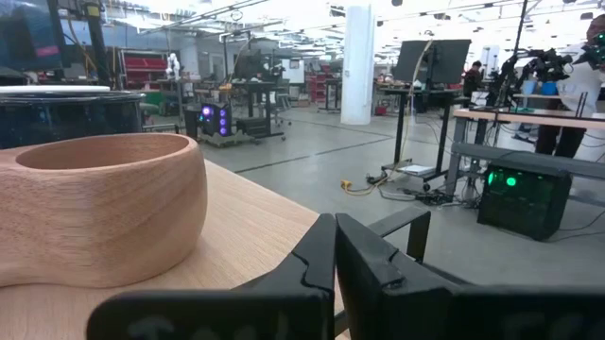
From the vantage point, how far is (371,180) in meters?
3.224

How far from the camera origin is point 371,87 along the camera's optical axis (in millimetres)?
5608

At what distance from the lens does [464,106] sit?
2872mm

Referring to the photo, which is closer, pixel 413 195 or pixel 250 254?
pixel 250 254

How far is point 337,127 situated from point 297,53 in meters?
1.599

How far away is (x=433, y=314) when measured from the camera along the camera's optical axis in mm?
41

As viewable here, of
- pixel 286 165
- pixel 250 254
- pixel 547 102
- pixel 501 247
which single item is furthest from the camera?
pixel 286 165

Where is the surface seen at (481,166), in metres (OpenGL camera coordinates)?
(1.569, 0.046, -2.687)

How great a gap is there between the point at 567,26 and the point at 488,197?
378.0 centimetres

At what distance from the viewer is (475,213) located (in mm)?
2617

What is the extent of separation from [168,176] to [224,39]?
5730 millimetres

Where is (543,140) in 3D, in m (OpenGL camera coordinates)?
(2.027, 0.268, -2.571)

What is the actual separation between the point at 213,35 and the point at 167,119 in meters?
1.680

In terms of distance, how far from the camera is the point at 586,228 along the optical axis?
95.01 inches

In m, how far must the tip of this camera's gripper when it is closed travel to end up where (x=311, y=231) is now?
0.022

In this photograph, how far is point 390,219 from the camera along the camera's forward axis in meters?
0.162

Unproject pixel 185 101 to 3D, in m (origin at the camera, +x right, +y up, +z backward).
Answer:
(-2.065, 1.236, -5.380)

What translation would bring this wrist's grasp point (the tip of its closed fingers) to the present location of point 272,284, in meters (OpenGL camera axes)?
(-0.016, -0.003, 0.050)

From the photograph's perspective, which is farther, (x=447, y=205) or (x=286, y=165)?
(x=286, y=165)

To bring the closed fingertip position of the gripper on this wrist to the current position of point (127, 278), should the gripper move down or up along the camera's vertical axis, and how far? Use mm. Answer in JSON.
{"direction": "down", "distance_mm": 35}

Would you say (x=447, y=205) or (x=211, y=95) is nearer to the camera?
(x=447, y=205)

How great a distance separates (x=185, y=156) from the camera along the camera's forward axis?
0.161 metres

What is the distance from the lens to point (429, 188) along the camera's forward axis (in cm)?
296.2

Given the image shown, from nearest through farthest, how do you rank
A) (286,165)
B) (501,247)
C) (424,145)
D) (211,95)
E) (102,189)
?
(102,189) → (501,247) → (286,165) → (424,145) → (211,95)

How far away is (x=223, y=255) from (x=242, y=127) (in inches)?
185.06

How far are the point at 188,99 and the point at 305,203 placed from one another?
144.87 inches

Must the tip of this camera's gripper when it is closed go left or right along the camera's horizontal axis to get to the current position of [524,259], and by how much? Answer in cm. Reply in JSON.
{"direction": "right", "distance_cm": 143.1}
